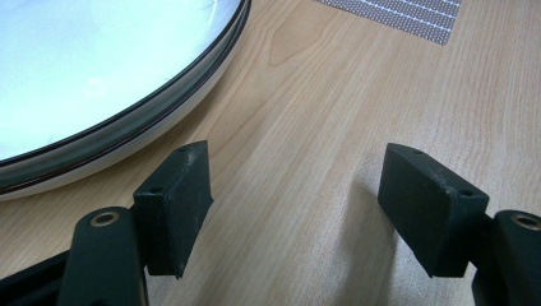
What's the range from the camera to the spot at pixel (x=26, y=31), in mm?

Maybe 131 mm.

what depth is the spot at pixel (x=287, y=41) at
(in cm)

14.6 cm from the camera.

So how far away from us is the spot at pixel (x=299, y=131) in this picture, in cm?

The depth is 11.9 cm.

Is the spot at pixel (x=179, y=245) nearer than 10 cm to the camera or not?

yes

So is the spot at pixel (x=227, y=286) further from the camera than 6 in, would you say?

no

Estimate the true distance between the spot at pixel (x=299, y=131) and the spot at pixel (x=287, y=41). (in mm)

That's roughly 57 mm.

